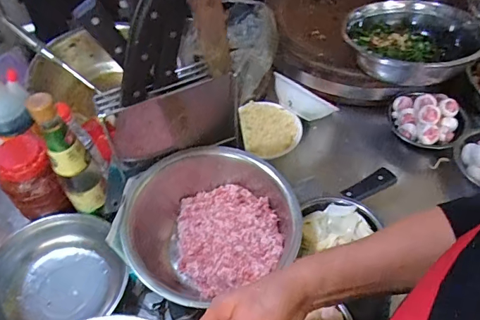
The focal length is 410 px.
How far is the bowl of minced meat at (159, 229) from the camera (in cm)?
58.3
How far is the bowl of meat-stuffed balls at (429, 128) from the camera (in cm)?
76.5
